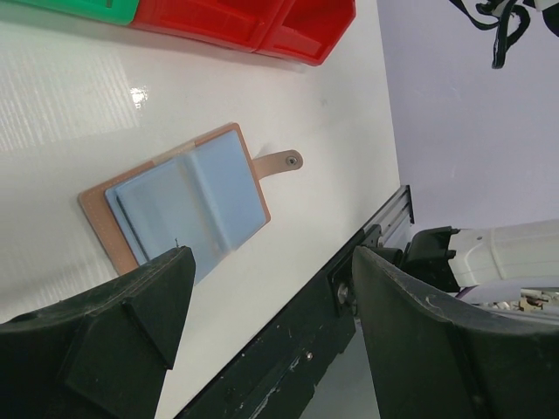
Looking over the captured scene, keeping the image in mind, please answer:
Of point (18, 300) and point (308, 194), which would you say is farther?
point (308, 194)

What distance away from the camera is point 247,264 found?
33.4 centimetres

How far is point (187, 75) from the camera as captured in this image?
0.277 meters

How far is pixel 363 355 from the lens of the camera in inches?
21.80

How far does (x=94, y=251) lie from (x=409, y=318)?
202mm

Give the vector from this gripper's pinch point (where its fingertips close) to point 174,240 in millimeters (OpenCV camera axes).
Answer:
(-78, 5, 108)

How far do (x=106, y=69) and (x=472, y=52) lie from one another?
629 millimetres

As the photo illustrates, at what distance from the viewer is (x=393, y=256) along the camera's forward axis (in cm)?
49.6

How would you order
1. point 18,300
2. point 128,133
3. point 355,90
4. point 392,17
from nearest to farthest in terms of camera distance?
point 18,300 < point 128,133 < point 355,90 < point 392,17

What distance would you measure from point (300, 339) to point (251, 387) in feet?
0.289

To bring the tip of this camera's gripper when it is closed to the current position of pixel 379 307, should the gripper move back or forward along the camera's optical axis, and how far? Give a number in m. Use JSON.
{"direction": "back", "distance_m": 0.046}

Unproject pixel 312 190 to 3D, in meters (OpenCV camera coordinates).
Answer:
(0.037, -0.028, 0.434)

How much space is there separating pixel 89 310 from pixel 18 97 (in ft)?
0.561

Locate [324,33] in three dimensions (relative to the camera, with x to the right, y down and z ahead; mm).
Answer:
(45, -197, 372)

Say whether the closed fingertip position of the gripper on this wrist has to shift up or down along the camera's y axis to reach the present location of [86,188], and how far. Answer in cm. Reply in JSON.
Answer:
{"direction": "up", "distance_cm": 3.2}

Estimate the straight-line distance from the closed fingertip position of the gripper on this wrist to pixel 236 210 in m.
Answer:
0.167

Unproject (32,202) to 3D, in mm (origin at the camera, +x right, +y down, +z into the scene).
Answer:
(-140, -6, 189)

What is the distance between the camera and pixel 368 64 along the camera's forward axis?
59.2cm

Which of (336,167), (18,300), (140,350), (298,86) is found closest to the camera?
(140,350)

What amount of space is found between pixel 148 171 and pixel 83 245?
66 mm

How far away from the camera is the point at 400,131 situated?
72.5 cm

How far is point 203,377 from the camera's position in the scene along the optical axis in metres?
0.287

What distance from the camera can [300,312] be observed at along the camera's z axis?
1.334ft

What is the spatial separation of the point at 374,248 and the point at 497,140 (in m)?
0.339

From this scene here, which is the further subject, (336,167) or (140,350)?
(336,167)

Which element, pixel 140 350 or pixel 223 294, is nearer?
pixel 140 350

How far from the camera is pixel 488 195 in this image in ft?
2.252
